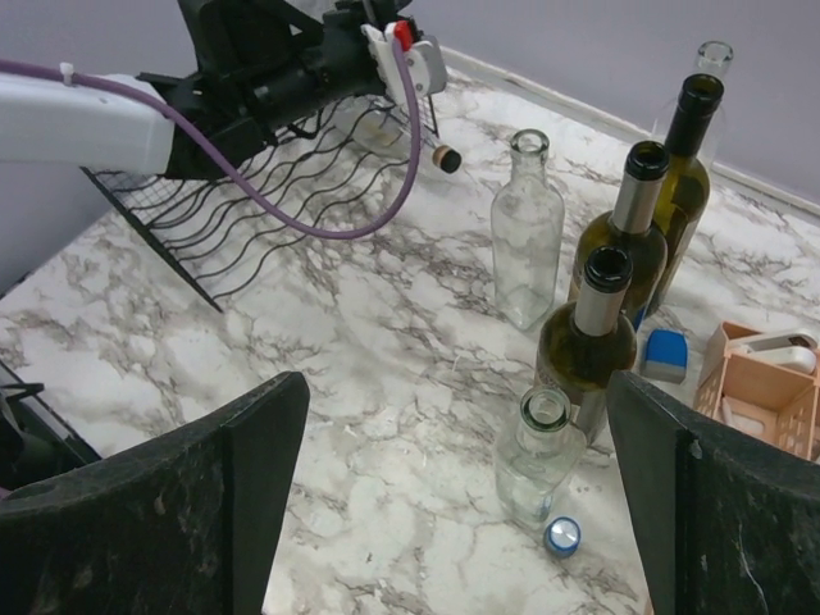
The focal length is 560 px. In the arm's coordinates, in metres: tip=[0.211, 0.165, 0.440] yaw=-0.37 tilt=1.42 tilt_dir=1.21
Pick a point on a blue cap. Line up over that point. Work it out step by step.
Blue cap: at (564, 531)
Spot straight below the gripper: (495, 569)
Error right in the picture ≈ 0.060 m
Error up in the picture ≈ 0.022 m
Picture right, in the arm's axes = (cos(yaw), sin(yaw)) = (cos(-0.37), sin(-0.37)) = (0.932, -0.362)
Picture up, in the arm's axes = (-sin(yaw), cos(yaw)) = (0.362, 0.932)
Move = error right × picture right + error up × picture up = 0.060 × (0.932, -0.362) + 0.022 × (0.362, 0.932) = (0.064, -0.001) m
Target = tip + move = (0.211, 0.165) + (0.064, -0.001) = (0.275, 0.164) m
Distance to move = √(0.064² + (-0.001)²) = 0.064 m
Lined up to begin with (within 0.02 m)? 0.064 ≥ 0.02, so no
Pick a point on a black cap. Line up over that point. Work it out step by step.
Black cap: at (609, 269)
Spot straight below the gripper: (495, 569)
Error right in the picture ≈ 0.077 m
Error up in the picture ≈ 0.133 m
Picture right, in the arm's axes = (cos(yaw), sin(yaw)) = (cos(-0.37), sin(-0.37)) = (0.932, -0.362)
Picture up, in the arm's axes = (-sin(yaw), cos(yaw)) = (0.362, 0.932)
Move = error right × picture right + error up × picture up = 0.077 × (0.932, -0.362) + 0.133 × (0.362, 0.932) = (0.120, 0.096) m
Target = tip + move = (0.211, 0.165) + (0.120, 0.096) = (0.331, 0.261) m
Distance to move = √(0.120² + 0.096²) = 0.154 m
Lined up to begin with (within 0.02 m)? 0.154 ≥ 0.02, so no
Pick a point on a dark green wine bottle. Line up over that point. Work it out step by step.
Dark green wine bottle: at (684, 191)
Spot straight below the gripper: (495, 569)
Error right in the picture ≈ 0.167 m
Error up in the picture ≈ 0.262 m
Picture right, in the arm's axes = (cos(yaw), sin(yaw)) = (cos(-0.37), sin(-0.37)) = (0.932, -0.362)
Picture up, in the arm's axes = (-sin(yaw), cos(yaw)) = (0.362, 0.932)
Move = error right × picture right + error up × picture up = 0.167 × (0.932, -0.362) + 0.262 × (0.362, 0.932) = (0.250, 0.184) m
Target = tip + move = (0.211, 0.165) + (0.250, 0.184) = (0.461, 0.349) m
Distance to move = √(0.250² + 0.184²) = 0.310 m
Lined up to begin with (within 0.02 m)? 0.310 ≥ 0.02, so no
